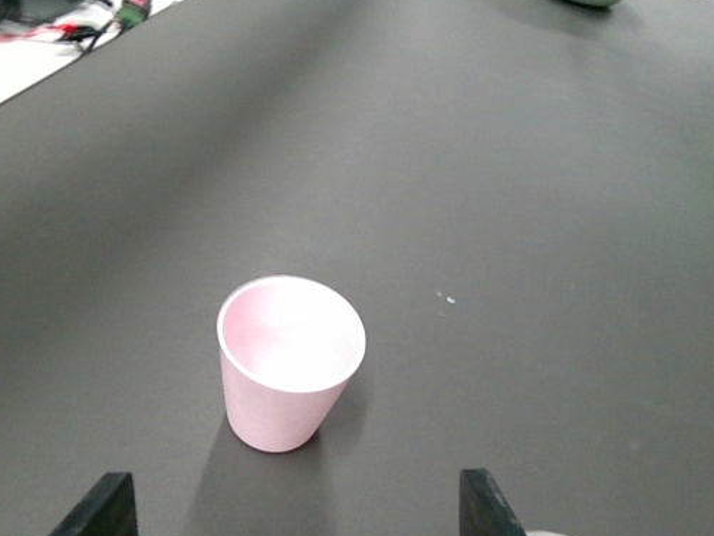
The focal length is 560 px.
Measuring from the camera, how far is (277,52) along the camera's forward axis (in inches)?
28.06

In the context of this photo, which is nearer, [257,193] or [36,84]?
[257,193]

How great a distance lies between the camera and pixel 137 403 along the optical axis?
321mm

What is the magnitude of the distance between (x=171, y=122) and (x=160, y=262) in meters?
0.20

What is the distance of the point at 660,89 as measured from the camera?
94.6cm

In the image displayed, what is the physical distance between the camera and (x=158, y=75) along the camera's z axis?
23.73 inches

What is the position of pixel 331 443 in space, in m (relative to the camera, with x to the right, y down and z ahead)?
(-0.016, 0.107, 0.332)

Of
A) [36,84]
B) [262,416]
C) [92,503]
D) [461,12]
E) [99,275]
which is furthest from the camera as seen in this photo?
[461,12]

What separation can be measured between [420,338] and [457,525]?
138 mm

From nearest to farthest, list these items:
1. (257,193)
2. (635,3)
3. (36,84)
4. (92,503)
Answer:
(92,503)
(257,193)
(36,84)
(635,3)

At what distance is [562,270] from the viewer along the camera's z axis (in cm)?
51.7

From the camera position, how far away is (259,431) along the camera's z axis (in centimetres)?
29.7

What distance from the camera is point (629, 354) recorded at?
0.45m

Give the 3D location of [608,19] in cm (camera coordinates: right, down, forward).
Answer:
(52.1, -51.5, 119.8)

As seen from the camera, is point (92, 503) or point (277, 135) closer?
point (92, 503)

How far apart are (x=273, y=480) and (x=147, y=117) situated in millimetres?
388

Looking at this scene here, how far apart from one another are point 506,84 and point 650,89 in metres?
0.29

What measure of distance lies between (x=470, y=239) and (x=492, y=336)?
118 millimetres

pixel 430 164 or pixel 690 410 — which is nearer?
pixel 690 410

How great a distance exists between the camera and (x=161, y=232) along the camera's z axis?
430 millimetres

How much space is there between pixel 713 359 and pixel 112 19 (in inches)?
28.61

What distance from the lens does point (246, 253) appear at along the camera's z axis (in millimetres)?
435

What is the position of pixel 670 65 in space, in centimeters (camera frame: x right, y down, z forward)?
(57.4, -37.1, 105.9)
